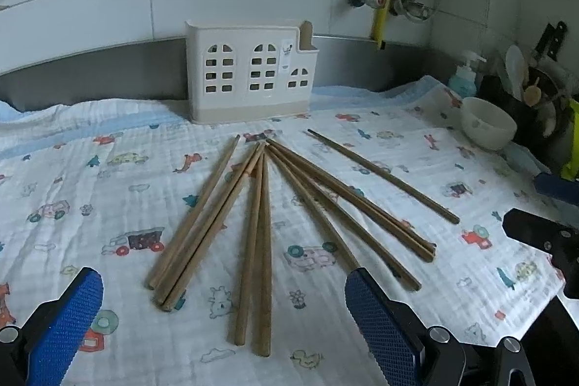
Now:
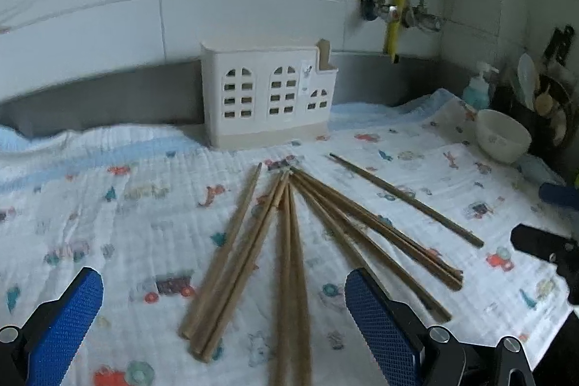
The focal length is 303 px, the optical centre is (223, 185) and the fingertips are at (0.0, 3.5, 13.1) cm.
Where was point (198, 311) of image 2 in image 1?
[164, 264]
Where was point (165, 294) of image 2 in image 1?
[135, 248]
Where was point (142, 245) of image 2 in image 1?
[119, 206]
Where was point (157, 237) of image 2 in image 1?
[133, 198]
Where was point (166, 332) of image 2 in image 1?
[132, 283]
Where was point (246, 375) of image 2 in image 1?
[206, 326]
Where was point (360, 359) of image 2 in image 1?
[323, 320]
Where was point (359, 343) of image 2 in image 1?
[322, 304]
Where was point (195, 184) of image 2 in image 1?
[174, 153]
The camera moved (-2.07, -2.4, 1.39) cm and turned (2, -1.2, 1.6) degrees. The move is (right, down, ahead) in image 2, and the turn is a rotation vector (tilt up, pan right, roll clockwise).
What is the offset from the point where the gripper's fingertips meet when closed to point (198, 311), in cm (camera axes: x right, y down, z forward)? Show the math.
Match in image 1: (164, 264)
Lens distortion: too large to triangulate
Depth ≈ 21.5 cm
Right of the camera ≈ -1.9 cm
Down from the camera ≈ 9.5 cm
Offset = (right, down, depth) − fingertips = (-1.9, 9.5, 21.5) − (0.0, 3.5, 13.1) = (-1.9, 6.0, 8.4) cm
Would closing now pinch that exact spot? no
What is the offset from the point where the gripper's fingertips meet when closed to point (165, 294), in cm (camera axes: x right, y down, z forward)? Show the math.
Match in image 1: (135, 248)
Lens distortion: too large to triangulate
Depth ≈ 23.0 cm
Right of the camera ≈ -4.7 cm
Down from the camera ≈ 8.8 cm
Offset = (right, down, depth) − fingertips = (-4.7, 8.8, 23.0) − (0.0, 3.5, 13.1) = (-4.7, 5.3, 9.9) cm
Would closing now pinch that exact spot? no
